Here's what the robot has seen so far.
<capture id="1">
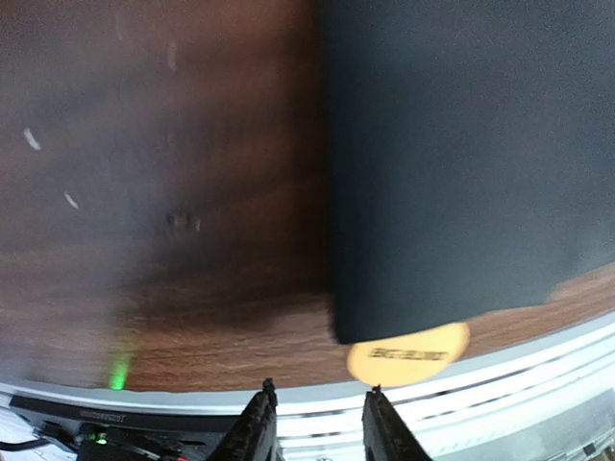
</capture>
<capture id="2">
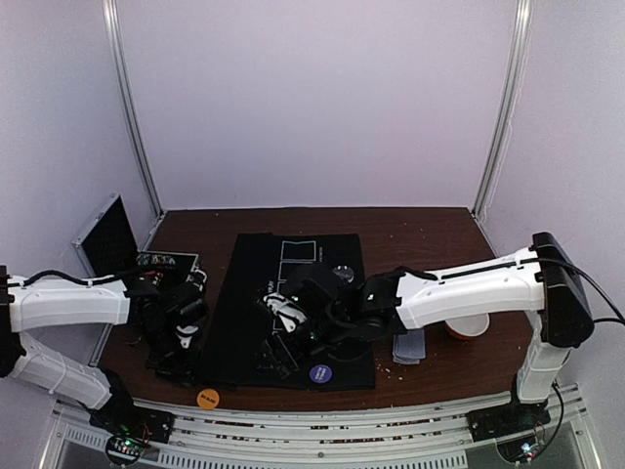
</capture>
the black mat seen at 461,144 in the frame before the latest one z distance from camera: 6.5 centimeters.
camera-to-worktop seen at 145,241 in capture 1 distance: 8.7 centimeters.
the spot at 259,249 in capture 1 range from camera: 9.2 centimeters.
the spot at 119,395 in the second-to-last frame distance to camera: 13.5 centimeters.
